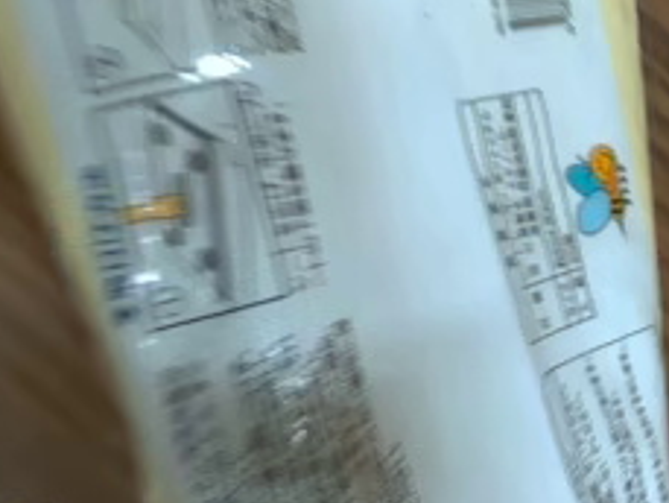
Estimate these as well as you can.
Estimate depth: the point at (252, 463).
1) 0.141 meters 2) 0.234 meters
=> 1
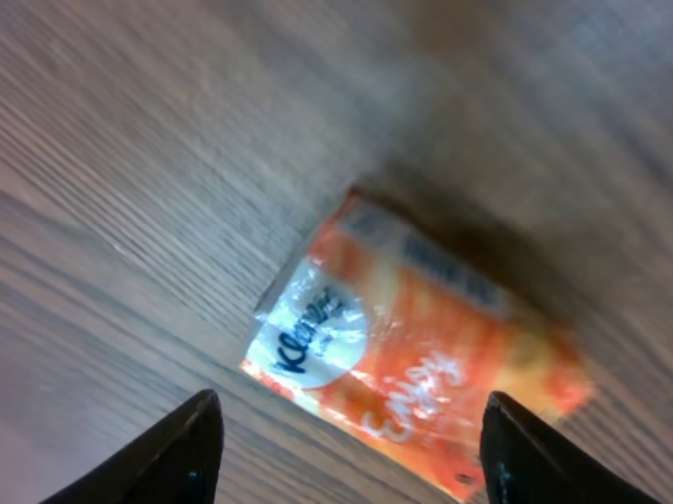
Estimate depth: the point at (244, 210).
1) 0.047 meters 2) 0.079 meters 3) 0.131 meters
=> 3
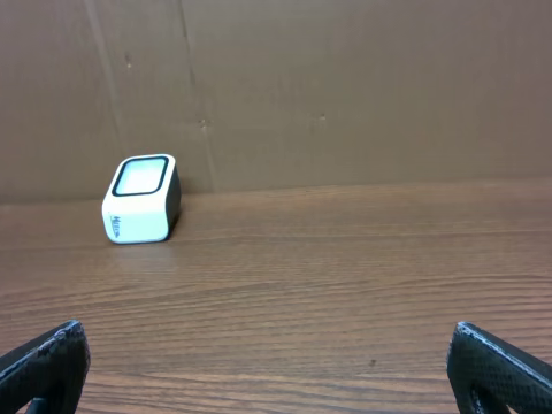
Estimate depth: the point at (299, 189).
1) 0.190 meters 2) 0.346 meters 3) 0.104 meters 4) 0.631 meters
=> 4
